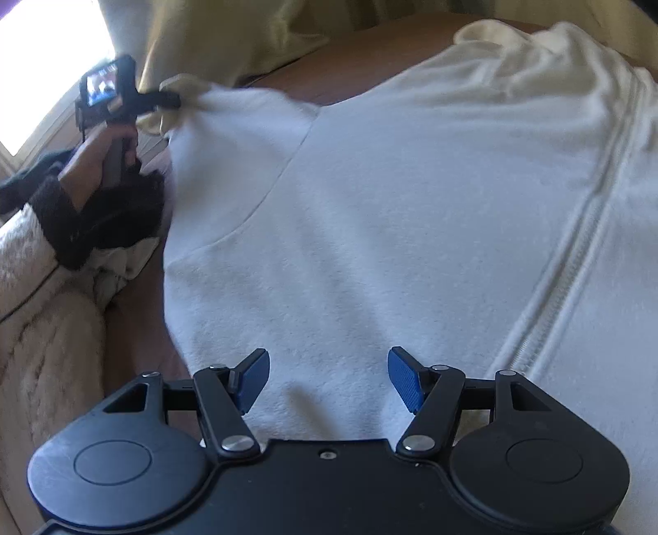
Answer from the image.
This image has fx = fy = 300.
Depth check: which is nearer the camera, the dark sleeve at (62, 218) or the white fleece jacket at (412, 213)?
The white fleece jacket
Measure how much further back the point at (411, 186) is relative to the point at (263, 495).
Approx. 13.8 cm
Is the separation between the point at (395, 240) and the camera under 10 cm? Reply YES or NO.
NO
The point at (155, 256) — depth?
Approx. 28.2 cm
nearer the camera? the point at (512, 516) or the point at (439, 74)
The point at (512, 516)
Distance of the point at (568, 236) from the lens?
Approx. 12.3 cm
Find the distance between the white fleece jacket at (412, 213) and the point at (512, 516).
Approx. 16.1 cm
